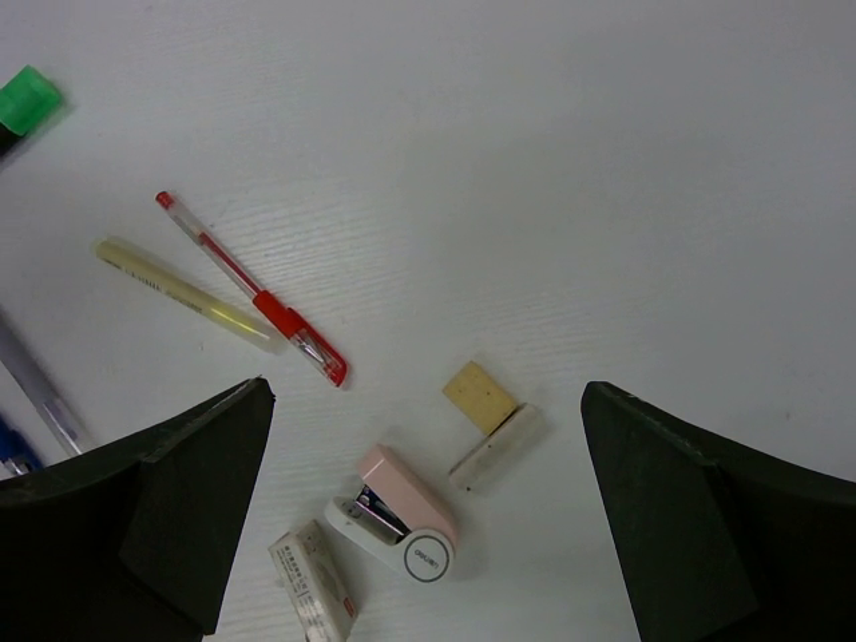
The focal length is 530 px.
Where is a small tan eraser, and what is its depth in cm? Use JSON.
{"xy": [476, 395], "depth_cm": 25.9}
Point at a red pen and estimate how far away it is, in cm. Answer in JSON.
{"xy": [284, 317], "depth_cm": 27.5}
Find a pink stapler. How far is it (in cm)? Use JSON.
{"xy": [396, 520], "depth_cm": 24.8}
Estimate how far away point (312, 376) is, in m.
0.278
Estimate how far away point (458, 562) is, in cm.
26.2
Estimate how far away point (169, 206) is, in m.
0.291
